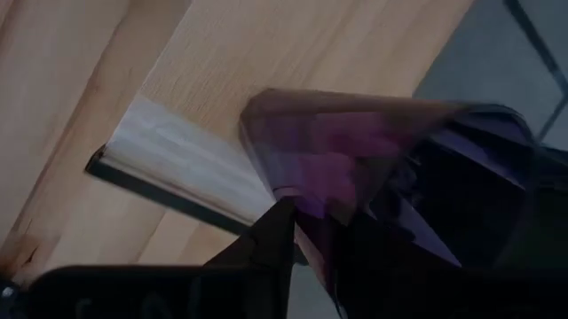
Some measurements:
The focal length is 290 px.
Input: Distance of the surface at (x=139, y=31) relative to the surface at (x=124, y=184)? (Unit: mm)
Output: ~211 mm.
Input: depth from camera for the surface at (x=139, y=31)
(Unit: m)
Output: ~0.320 m.
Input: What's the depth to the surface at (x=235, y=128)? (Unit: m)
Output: ~0.245 m.
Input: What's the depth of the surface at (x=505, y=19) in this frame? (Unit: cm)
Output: ~136.0 cm.
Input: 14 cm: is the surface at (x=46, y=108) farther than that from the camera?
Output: Yep.
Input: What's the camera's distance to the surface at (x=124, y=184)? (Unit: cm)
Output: ~19.7 cm.
